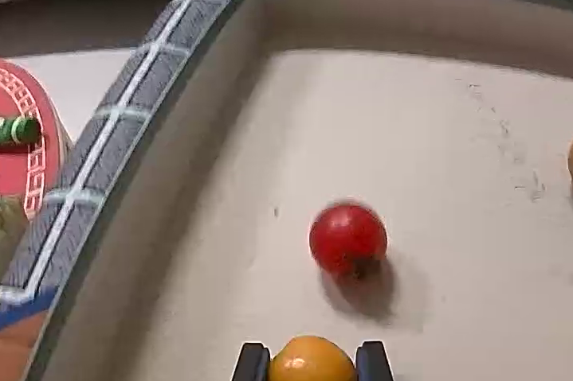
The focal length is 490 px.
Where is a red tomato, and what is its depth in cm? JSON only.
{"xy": [346, 238], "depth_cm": 13.1}
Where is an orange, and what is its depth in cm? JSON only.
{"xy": [310, 375], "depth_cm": 10.9}
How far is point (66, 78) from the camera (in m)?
1.114
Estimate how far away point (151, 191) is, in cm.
14.5
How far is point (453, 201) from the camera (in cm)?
15.6
